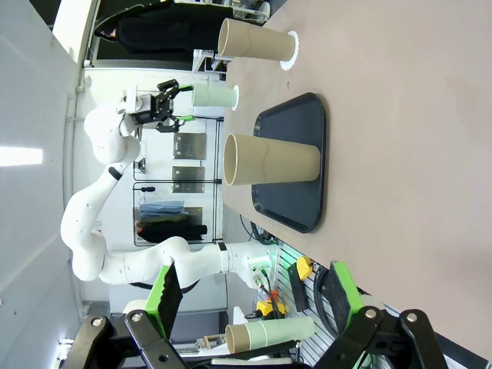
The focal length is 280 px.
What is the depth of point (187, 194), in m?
4.325
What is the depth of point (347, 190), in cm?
41.3
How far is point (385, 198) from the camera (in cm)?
33.7
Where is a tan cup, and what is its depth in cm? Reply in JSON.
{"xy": [255, 161], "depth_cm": 42.7}
